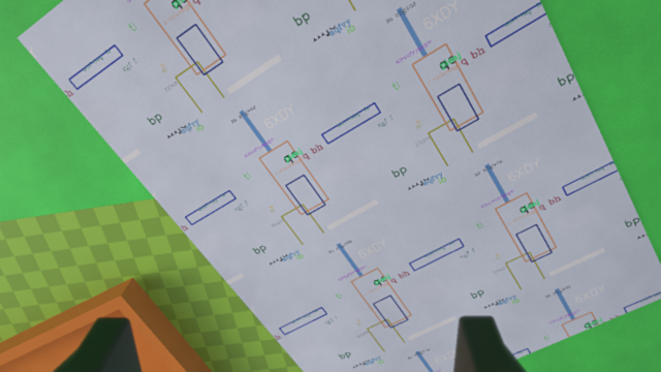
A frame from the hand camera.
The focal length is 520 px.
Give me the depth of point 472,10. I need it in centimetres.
22.8 cm

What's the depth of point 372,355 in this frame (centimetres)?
31.4 cm

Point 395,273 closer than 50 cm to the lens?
Yes

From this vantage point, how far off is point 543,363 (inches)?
12.3 in

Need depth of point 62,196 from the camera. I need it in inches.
10.9 in

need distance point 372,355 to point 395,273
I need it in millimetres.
61 mm

